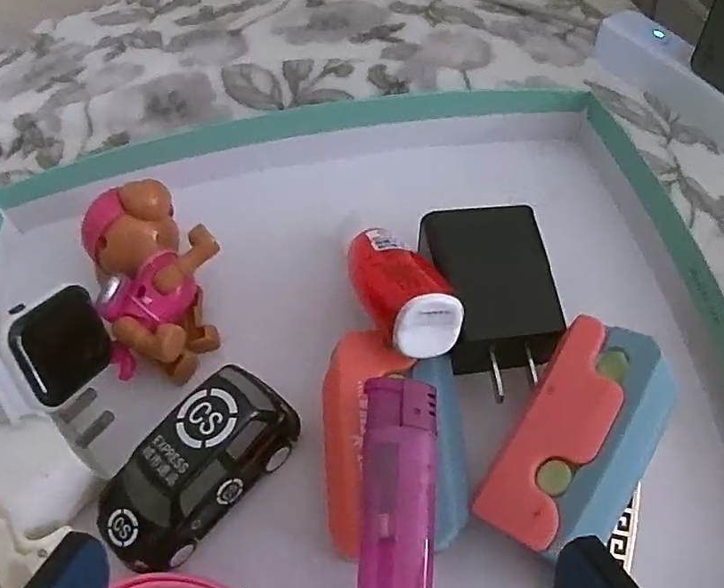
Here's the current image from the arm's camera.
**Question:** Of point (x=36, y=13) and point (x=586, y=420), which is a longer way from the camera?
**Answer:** Point (x=36, y=13).

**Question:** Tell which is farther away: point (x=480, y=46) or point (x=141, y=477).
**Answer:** Point (x=480, y=46).

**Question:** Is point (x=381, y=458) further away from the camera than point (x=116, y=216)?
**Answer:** No.

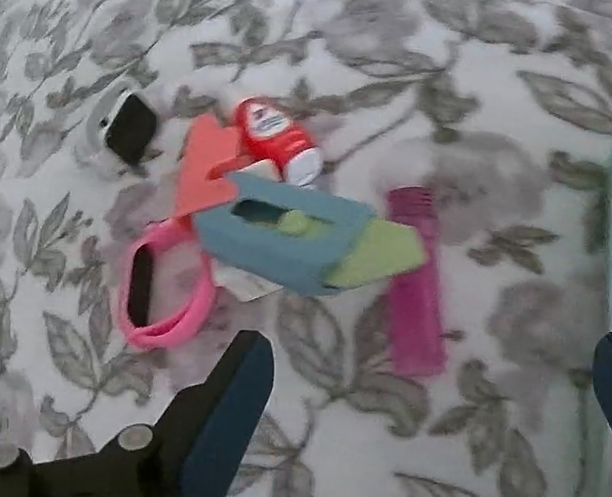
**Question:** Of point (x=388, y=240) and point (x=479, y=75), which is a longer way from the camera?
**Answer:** Point (x=479, y=75).

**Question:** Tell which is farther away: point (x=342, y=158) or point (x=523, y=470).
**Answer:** Point (x=342, y=158).

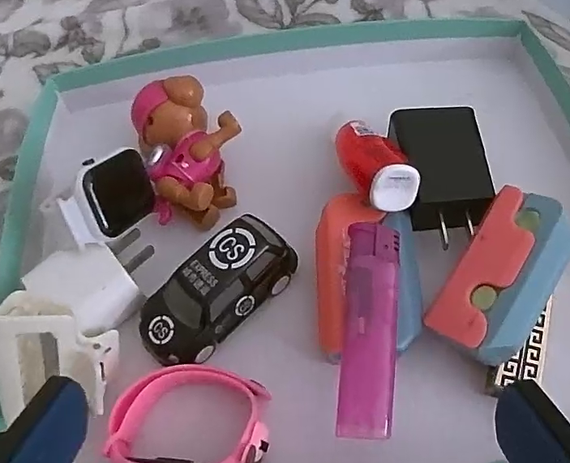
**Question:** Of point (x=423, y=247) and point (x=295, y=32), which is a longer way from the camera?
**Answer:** Point (x=295, y=32).

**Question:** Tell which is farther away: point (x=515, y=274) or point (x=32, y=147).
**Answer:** Point (x=32, y=147).

